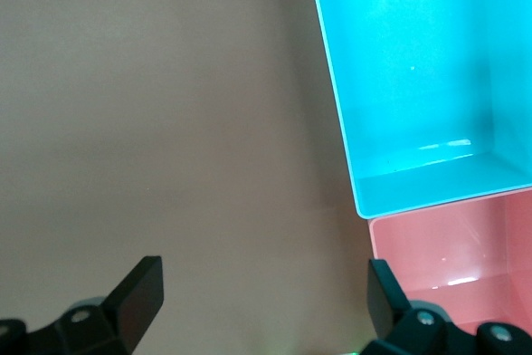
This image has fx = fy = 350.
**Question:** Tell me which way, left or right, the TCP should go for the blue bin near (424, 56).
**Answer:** Right

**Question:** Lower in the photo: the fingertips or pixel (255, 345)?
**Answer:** Pixel (255, 345)

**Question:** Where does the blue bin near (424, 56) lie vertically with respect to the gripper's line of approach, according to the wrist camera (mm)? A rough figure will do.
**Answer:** Up 137 millimetres

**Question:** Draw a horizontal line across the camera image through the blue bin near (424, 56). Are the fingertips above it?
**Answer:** Nope

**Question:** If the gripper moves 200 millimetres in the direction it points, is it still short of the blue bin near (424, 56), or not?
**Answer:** Yep

